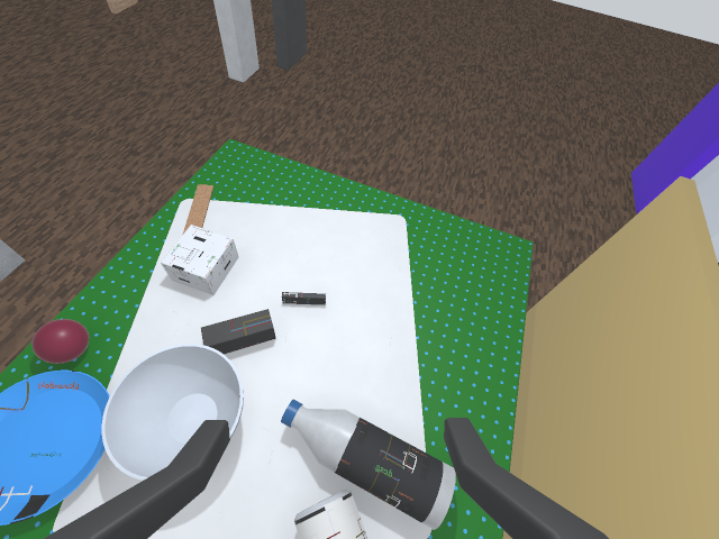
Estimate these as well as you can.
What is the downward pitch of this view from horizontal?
about 56°
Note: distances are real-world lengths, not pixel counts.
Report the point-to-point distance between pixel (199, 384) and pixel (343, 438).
about 21 centimetres
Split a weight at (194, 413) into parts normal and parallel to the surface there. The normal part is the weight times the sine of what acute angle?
about 90°
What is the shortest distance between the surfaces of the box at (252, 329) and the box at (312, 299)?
about 3 centimetres
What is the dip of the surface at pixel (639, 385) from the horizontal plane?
about 90°
